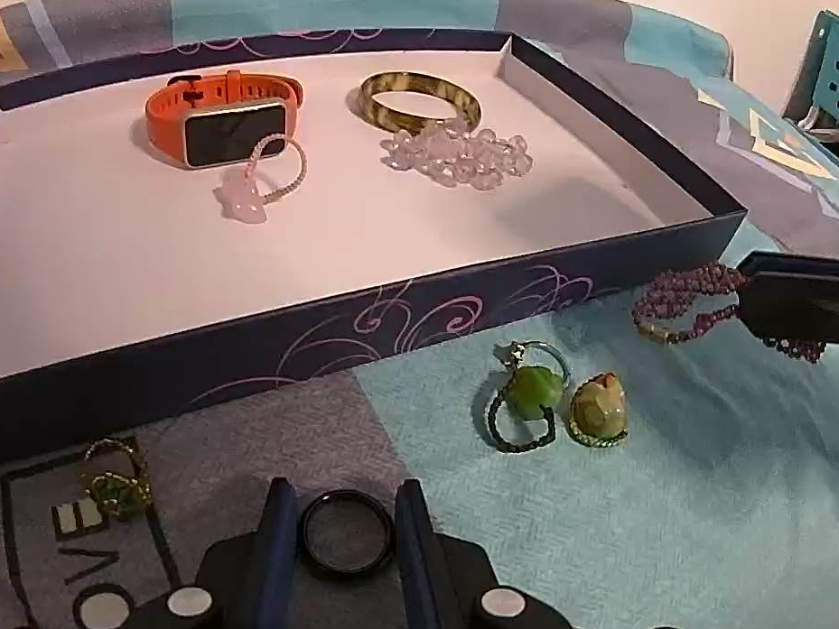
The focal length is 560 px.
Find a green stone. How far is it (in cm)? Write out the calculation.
Position in the image: (535, 389)
Edge pixels: (526, 420), (543, 367)
Size in pixels = √((543 - 526)² + (420 - 367)²) = 56 px
Real size ≈ 1.6 cm
Distance from the camera = focal length · real size / size in pixels = 560 · 1.6 / 56 = 16.0 cm
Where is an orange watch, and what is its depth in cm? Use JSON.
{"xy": [213, 120], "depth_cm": 19.4}
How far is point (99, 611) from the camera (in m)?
0.10
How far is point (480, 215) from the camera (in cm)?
20.7
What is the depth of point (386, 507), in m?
0.13
